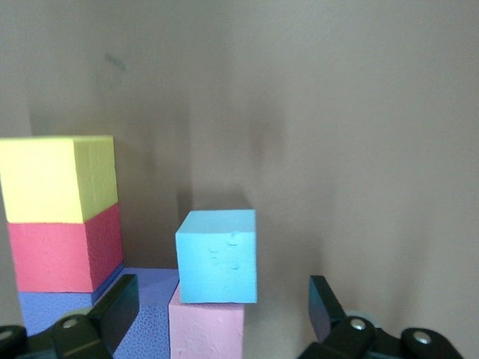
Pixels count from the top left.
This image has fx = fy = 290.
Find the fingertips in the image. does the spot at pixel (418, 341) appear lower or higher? The spot at pixel (418, 341) is lower in the image.
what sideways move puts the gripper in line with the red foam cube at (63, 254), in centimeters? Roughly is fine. Looks like 12 centimetres to the left.
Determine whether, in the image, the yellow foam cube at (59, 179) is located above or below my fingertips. In the image, the yellow foam cube at (59, 179) is above the fingertips.
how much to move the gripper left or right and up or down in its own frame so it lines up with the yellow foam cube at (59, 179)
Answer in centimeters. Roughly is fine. You'd move 12 centimetres to the left and 6 centimetres up.
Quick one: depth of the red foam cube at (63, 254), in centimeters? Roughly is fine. 22 centimetres from the camera.
